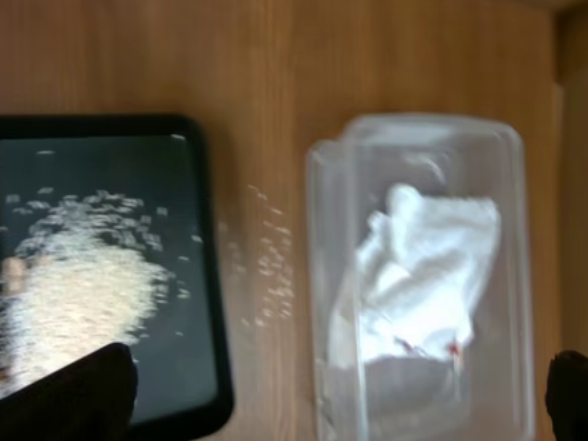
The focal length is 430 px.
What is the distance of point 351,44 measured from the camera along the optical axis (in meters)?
0.463

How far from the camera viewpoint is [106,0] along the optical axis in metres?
0.393

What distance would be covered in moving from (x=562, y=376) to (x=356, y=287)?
0.268 meters

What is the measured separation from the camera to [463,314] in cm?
42.2

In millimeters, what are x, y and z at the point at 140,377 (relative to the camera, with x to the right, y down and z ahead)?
(-132, 137, 391)

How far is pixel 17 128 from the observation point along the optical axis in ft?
1.204

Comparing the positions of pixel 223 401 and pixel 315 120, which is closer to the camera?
pixel 223 401

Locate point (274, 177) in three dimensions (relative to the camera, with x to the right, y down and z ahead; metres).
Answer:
(-0.018, -0.043, 0.434)

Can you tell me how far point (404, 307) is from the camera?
41.2cm

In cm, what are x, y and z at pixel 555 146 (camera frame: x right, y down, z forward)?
(36.1, -10.2, 55.4)

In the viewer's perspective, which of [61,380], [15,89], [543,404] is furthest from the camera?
[543,404]

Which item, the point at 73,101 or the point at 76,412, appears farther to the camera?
the point at 73,101

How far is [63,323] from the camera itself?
375 millimetres

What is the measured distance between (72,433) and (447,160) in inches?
18.55

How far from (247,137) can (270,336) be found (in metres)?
0.196

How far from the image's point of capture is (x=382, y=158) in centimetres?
46.6

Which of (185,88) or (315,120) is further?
(315,120)

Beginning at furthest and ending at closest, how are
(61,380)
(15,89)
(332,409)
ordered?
(332,409) > (15,89) > (61,380)

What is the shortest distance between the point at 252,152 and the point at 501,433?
1.215 ft

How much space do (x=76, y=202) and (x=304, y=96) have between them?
0.232m

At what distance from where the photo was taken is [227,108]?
0.422 meters

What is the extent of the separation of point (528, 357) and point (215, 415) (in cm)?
30.6

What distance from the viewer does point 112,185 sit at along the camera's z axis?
38.9cm
